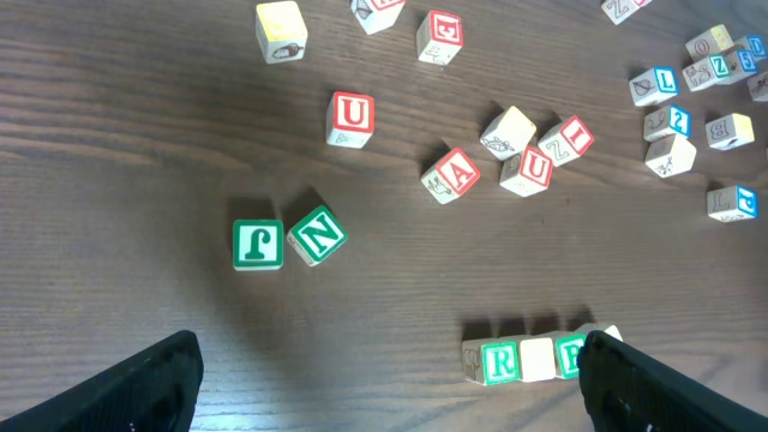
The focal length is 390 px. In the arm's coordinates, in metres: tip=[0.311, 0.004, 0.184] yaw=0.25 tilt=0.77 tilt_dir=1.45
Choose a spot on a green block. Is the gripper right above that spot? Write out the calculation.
Green block: at (318, 234)
Going straight down, the gripper lands at: (293, 328)
Offset right in the image ≈ 0.010 m
Offset up in the image ≈ 0.062 m
Image right, in the arm's axes = (cos(yaw), sin(yaw)) = (cos(0.25), sin(0.25)) = (0.969, 0.247)
Image up, in the arm's axes = (-sin(yaw), cos(yaw)) = (-0.247, 0.969)
Move = offset right · image right + offset up · image up = 0.010 · (0.969, 0.247) + 0.062 · (-0.247, 0.969) = (-0.006, 0.063) m
Target = tip + move = (0.311, 0.004) + (-0.006, 0.063) = (0.305, 0.067) m
Length of the move = √((-0.006)² + 0.063²) = 0.063 m
Lined up (within 0.02 m)? 0.063 ≥ 0.02, so no
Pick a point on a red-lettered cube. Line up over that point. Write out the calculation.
Red-lettered cube: at (351, 118)
Going straight down, the gripper lands at: (293, 328)
Offset right in the image ≈ 0.028 m
Offset up in the image ≈ 0.149 m
Image right, in the arm's axes = (cos(yaw), sin(yaw)) = (cos(0.25), sin(0.25)) = (0.969, 0.247)
Image up, in the arm's axes = (-sin(yaw), cos(yaw)) = (-0.247, 0.969)
Move = offset right · image right + offset up · image up = 0.028 · (0.969, 0.247) + 0.149 · (-0.247, 0.969) = (-0.010, 0.151) m
Target = tip + move = (0.311, 0.004) + (-0.010, 0.151) = (0.301, 0.155) m
Length of the move = √((-0.010)² + 0.151²) = 0.151 m
Already lined up (within 0.02 m)? 0.151 ≥ 0.02, so no
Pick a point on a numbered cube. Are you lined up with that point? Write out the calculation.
Numbered cube: at (441, 31)
Going straight down, the gripper lands at: (293, 328)
Offset right in the image ≈ 0.102 m
Offset up in the image ≈ 0.242 m
Image right, in the arm's axes = (cos(yaw), sin(yaw)) = (cos(0.25), sin(0.25)) = (0.969, 0.247)
Image up, in the arm's axes = (-sin(yaw), cos(yaw)) = (-0.247, 0.969)
Move = offset right · image right + offset up · image up = 0.102 · (0.969, 0.247) + 0.242 · (-0.247, 0.969) = (0.039, 0.260) m
Target = tip + move = (0.311, 0.004) + (0.039, 0.260) = (0.350, 0.264) m
Length of the move = √(0.039² + 0.260²) = 0.263 m
Lined up (within 0.02 m)? 0.263 ≥ 0.02, so no
